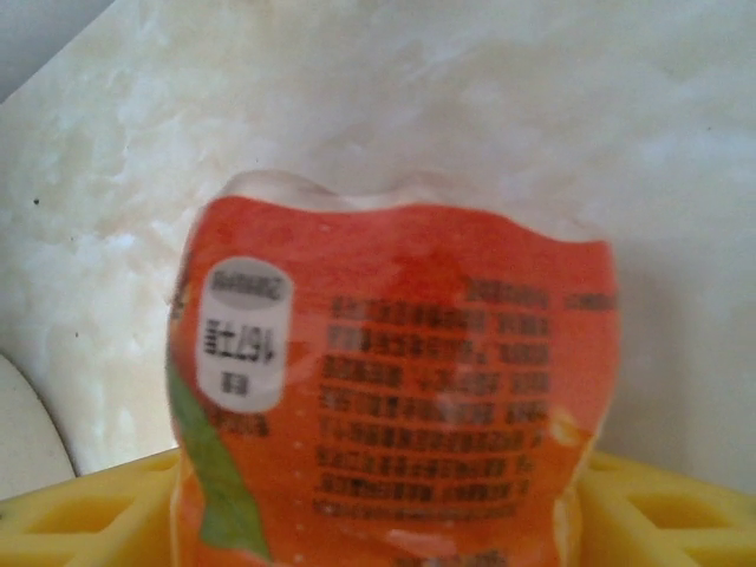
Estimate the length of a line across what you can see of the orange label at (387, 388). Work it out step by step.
Real size ≈ 5.7 cm
Endpoints: (168, 377), (608, 401)
Size in pixels = √((608 − 168)² + (401 − 377)²) = 441 px
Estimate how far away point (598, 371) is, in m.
0.060
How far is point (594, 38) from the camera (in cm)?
9.0
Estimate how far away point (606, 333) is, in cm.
6.1
